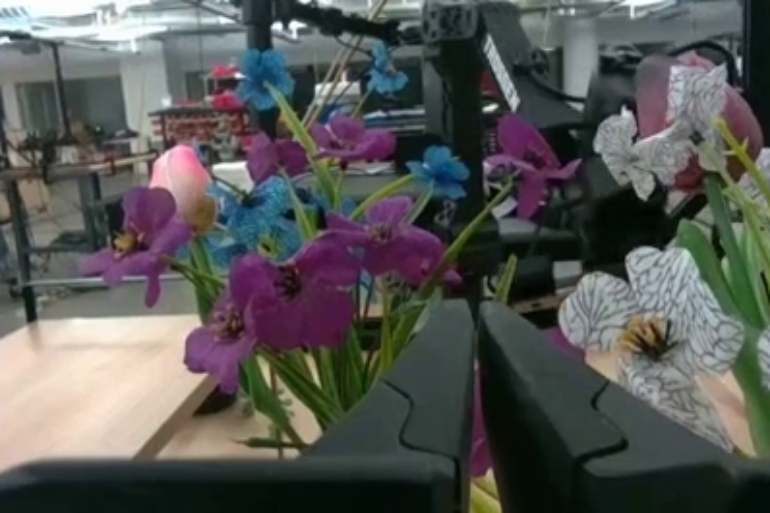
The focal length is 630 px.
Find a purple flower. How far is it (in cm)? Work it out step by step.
Location: (155, 233)
Endpoints: (118, 283), (167, 191)
Apparent size = √((167 - 118)² + (283 - 191)²) = 104 px
Physical size ≈ 3.3 cm
Depth = focal length · physical size / apparent size = 630 · 3.3 / 104 = 20.0 cm
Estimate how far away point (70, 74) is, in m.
4.157
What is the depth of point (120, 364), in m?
0.407
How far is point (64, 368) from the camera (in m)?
0.406
